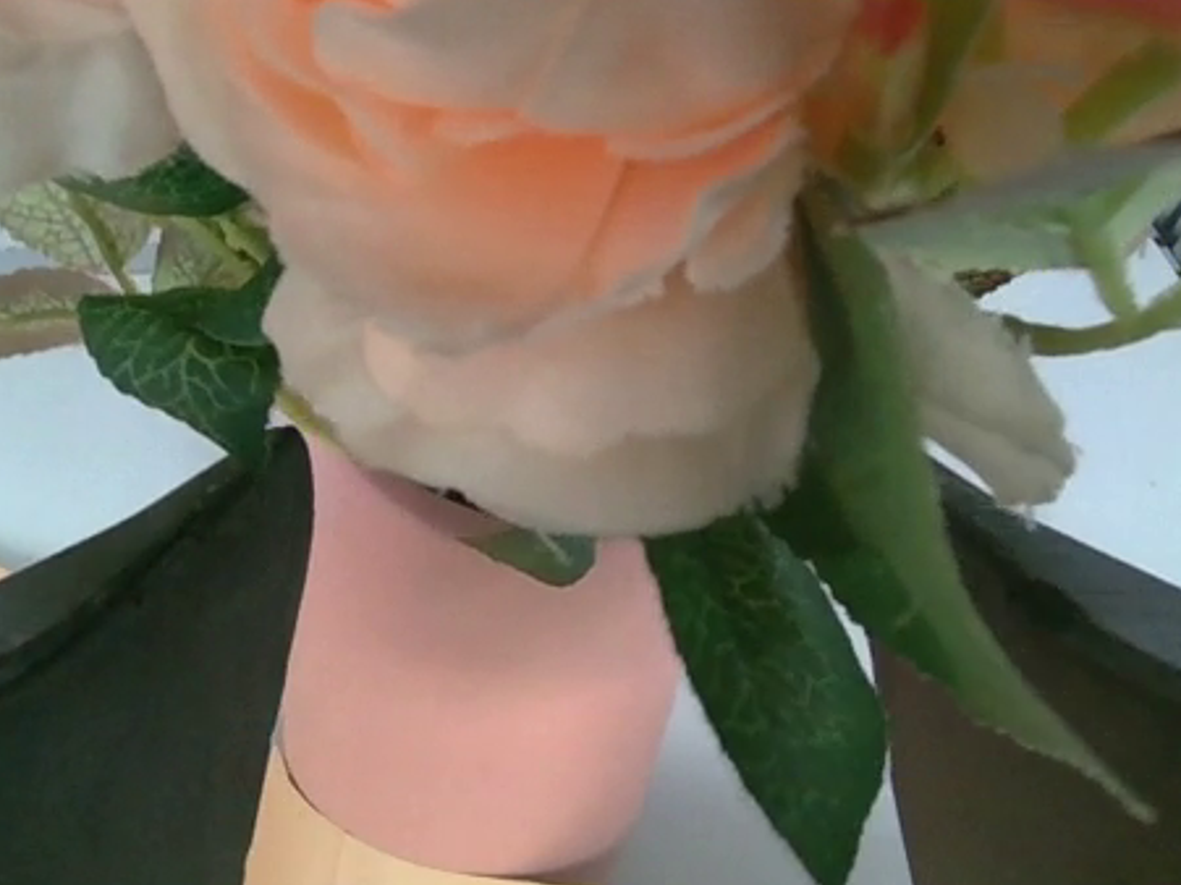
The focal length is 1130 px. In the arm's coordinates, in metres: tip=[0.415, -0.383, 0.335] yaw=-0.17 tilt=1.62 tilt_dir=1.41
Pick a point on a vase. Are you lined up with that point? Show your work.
Vase: at (467, 695)
Going straight down, the gripper lands at: (459, 870)
Offset right in the image ≈ -0.006 m
Offset up in the image ≈ 0.009 m
Image right, in the arm's axes = (cos(yaw), sin(yaw)) = (cos(-0.17), sin(-0.17)) = (0.986, -0.169)
Image up, in the arm's axes = (-sin(yaw), cos(yaw)) = (0.169, 0.986)
Move = offset right × image right + offset up × image up = -0.006 × (0.986, -0.169) + 0.009 × (0.169, 0.986) = (-0.004, 0.010) m
Goal = tip + move = (0.415, -0.383) + (-0.004, 0.010) = (0.411, -0.373) m
Length of the move = √((-0.004)² + 0.010²) = 0.011 m
Lined up (within 0.02 m)? 0.011 < 0.02, so yes
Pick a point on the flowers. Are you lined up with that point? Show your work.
Flowers: at (519, 134)
Going straight down, the gripper lands at: (459, 870)
Offset right in the image ≈ -0.016 m (measured in the arm's xy plane; from this camera angle, the point appears right of the landing spot)
Offset up in the image ≈ -0.033 m (measured in the arm's xy plane; from this camera angle, the point appears above the landing spot)
Image right, in the arm's axes = (cos(yaw), sin(yaw)) = (cos(-0.17), sin(-0.17)) = (0.986, -0.169)
Image up, in the arm's axes = (-sin(yaw), cos(yaw)) = (0.169, 0.986)
Move = offset right × image right + offset up × image up = -0.016 × (0.986, -0.169) + (-0.033) × (0.169, 0.986) = (-0.021, -0.030) m
Goal = tip + move = (0.415, -0.383) + (-0.021, -0.030) = (0.394, -0.413) m
Length of the move = √((-0.021)² + (-0.030)²) = 0.037 m
Lined up (within 0.02 m)? 0.037 ≥ 0.02, so no
